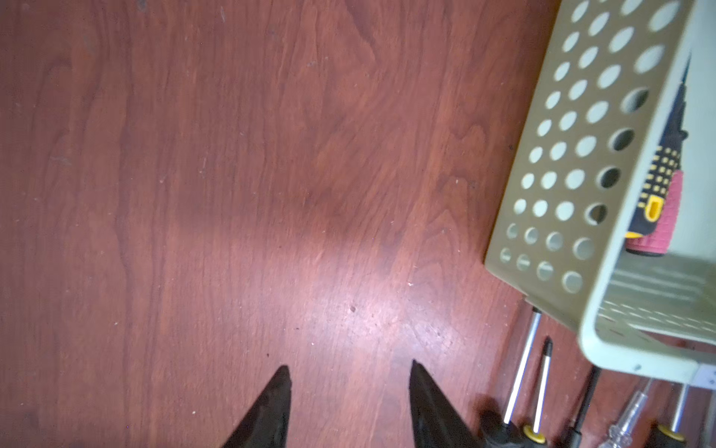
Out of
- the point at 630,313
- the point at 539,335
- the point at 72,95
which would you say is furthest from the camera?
the point at 539,335

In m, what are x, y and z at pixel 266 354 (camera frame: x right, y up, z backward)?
(-0.062, -0.084, -0.178)

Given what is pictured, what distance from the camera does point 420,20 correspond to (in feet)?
0.51

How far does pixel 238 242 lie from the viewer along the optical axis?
6.46 inches

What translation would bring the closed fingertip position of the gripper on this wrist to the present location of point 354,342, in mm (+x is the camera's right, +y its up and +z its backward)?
(0, -28, -88)

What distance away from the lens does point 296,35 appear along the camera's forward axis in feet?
0.49

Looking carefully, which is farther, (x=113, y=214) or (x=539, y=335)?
(x=539, y=335)

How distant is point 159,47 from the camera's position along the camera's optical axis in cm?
14.4

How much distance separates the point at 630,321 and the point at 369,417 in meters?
0.18

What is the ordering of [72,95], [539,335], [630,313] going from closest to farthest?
1. [72,95]
2. [630,313]
3. [539,335]

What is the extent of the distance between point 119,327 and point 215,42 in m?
0.18

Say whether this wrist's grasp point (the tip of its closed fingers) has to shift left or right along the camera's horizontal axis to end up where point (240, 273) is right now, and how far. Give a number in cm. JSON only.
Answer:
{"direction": "left", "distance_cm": 7.5}

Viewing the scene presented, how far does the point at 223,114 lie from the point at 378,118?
0.10m

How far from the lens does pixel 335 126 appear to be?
0.524ft

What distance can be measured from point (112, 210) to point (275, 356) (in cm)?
13.5

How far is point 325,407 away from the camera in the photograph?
189 mm

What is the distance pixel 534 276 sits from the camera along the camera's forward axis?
0.436 feet

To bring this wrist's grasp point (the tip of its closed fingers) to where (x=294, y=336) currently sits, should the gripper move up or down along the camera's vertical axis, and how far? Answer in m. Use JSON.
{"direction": "down", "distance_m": 0.021}

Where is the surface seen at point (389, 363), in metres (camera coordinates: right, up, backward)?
(0.027, -0.095, -0.189)

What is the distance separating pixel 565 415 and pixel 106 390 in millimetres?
356

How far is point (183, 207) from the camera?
6.20 inches

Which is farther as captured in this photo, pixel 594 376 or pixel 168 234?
pixel 594 376

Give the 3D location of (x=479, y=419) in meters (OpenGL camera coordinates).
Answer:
(0.103, -0.146, -0.205)

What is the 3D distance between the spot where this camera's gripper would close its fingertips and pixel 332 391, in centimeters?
11.4

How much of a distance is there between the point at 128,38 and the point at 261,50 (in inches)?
2.86

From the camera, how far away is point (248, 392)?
0.593 feet
